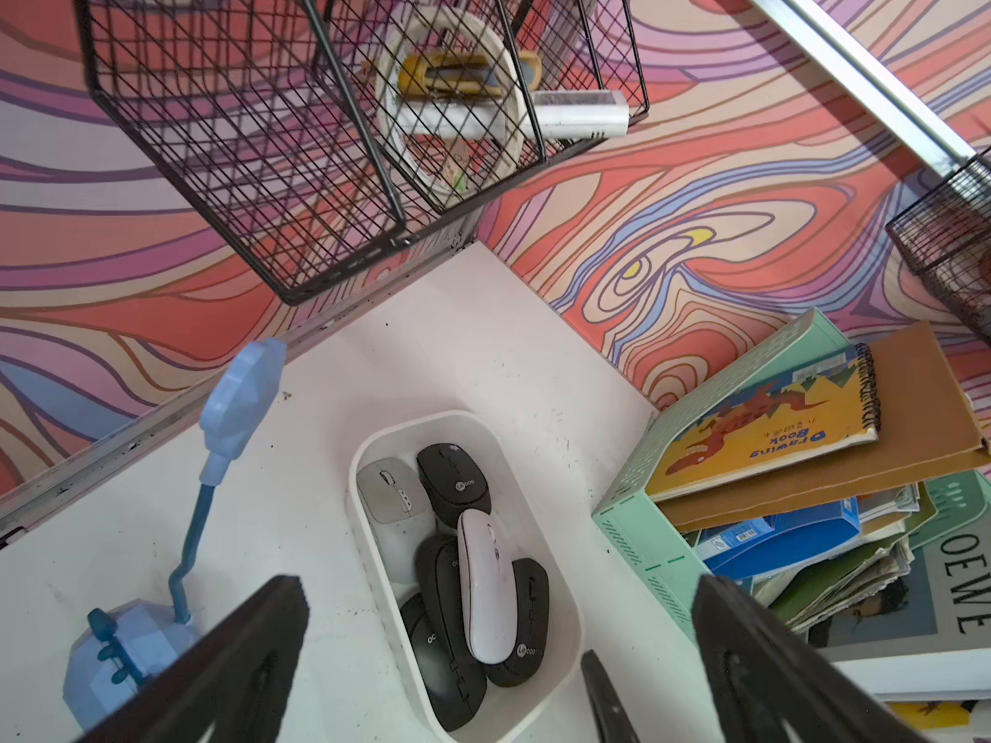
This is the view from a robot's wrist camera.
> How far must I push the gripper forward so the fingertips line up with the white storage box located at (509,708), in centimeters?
About 12.1 cm
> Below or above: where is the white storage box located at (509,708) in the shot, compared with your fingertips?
Below
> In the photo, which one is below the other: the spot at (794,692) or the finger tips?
The spot at (794,692)
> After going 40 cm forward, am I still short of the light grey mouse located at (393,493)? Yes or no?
No
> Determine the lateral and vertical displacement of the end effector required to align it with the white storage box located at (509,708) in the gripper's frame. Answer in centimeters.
0.9 cm right, 29.6 cm down
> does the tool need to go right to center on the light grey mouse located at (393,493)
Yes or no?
No
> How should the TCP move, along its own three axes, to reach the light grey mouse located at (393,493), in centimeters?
9.6 cm left, 18.5 cm down, 23.1 cm forward
